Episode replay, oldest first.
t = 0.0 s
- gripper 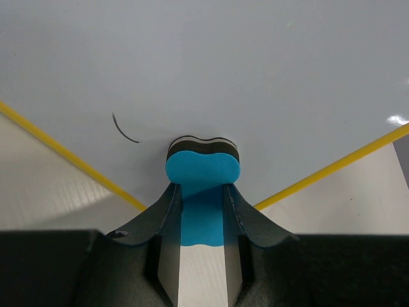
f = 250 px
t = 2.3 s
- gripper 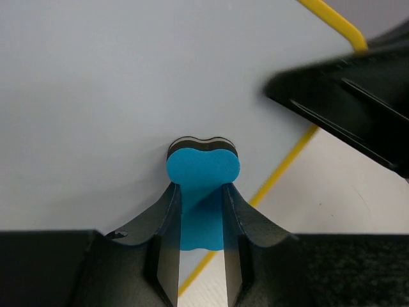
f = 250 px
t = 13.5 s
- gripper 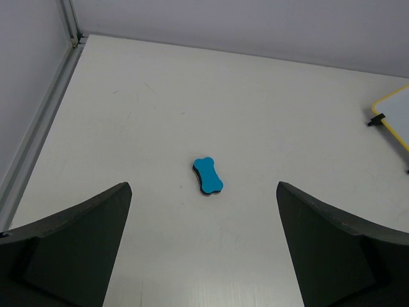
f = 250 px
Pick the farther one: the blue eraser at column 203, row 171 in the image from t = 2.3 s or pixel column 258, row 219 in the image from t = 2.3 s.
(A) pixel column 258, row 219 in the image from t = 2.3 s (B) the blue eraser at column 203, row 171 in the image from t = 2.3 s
B
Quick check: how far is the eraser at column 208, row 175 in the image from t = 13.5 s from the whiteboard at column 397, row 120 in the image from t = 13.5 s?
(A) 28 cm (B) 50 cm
B
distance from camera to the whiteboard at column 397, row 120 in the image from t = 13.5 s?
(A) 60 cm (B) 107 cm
A
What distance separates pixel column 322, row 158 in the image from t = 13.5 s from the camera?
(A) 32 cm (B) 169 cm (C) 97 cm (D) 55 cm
D
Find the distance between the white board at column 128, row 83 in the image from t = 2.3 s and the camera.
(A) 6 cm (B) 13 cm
B
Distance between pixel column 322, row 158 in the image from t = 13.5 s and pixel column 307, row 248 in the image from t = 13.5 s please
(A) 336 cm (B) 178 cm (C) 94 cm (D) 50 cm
D
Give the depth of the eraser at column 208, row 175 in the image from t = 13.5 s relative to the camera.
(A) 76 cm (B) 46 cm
B
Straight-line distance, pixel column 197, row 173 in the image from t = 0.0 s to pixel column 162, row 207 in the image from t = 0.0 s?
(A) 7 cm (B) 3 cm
B
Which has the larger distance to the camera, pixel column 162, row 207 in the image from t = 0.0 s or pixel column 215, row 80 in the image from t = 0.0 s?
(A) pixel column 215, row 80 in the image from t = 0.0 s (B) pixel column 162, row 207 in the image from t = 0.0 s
A
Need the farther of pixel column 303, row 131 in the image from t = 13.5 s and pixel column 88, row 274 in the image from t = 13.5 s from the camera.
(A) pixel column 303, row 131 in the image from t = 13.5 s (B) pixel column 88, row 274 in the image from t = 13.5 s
A
